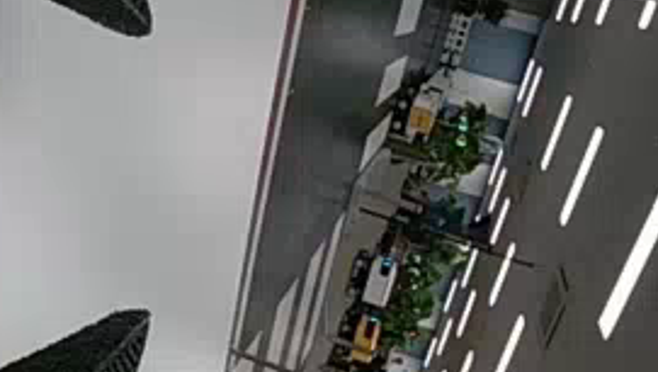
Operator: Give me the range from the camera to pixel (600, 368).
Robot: Roughly 4.09 m
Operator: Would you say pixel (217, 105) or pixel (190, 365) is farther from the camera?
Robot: Pixel (190, 365)
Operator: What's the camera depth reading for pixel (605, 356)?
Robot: Roughly 4.05 m
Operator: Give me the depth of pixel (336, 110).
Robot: Roughly 4.62 m
